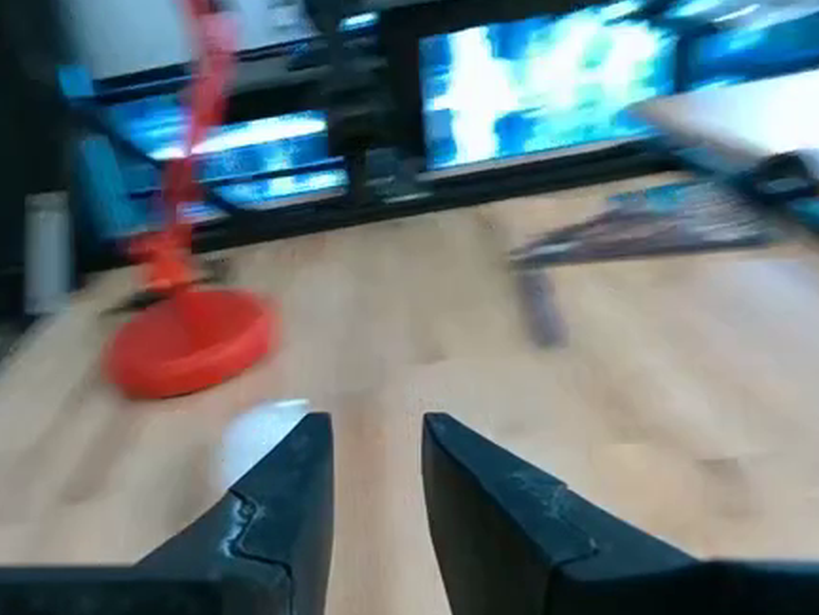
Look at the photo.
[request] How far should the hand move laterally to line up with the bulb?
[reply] 5.3 cm to the left
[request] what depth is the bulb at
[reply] approx. 40.5 cm
